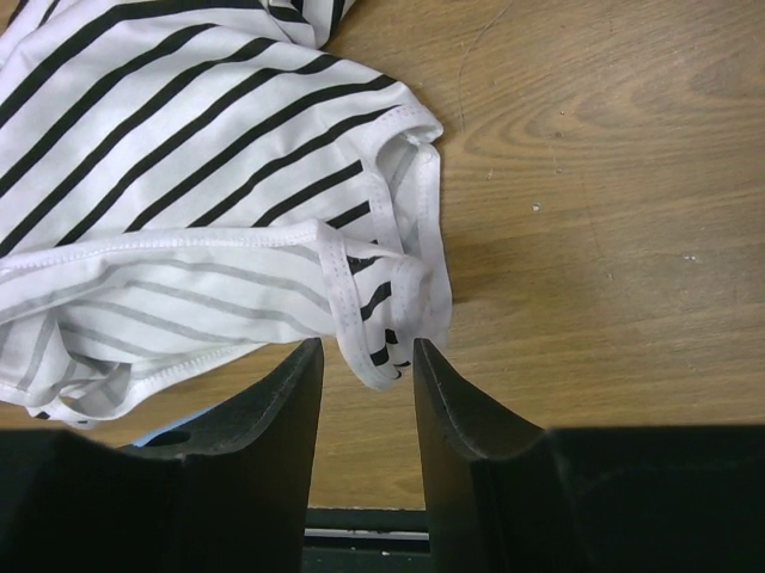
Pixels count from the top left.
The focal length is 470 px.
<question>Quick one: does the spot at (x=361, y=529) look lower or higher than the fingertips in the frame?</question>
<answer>lower</answer>
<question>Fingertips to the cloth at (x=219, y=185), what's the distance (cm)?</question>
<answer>12.9 cm</answer>
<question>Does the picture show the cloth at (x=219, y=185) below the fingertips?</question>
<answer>no</answer>
